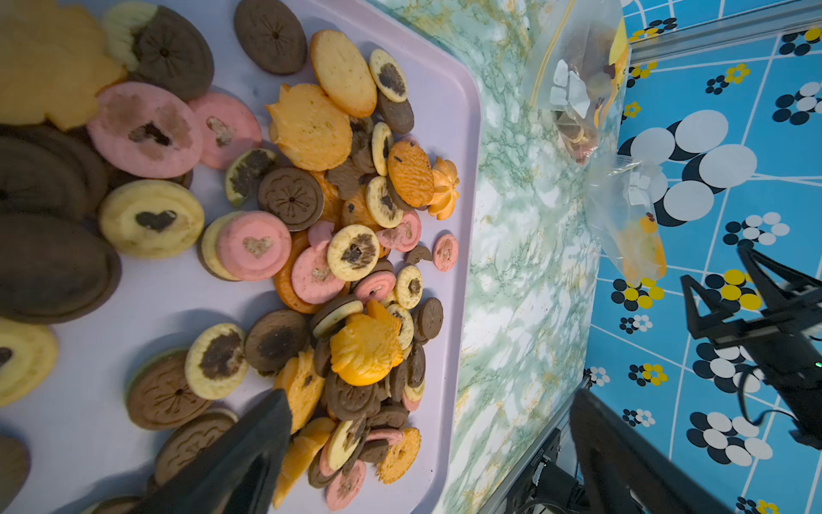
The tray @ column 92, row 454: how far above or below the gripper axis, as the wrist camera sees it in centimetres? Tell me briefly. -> Just 3.7 cm down.
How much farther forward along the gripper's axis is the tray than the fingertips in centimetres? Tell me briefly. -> Around 0.6 cm forward.
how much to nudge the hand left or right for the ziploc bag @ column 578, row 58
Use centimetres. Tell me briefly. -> Best guess: 18.5 cm right.
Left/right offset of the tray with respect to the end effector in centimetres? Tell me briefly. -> 13.5 cm left, approximately.
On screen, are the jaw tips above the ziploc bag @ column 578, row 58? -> No.
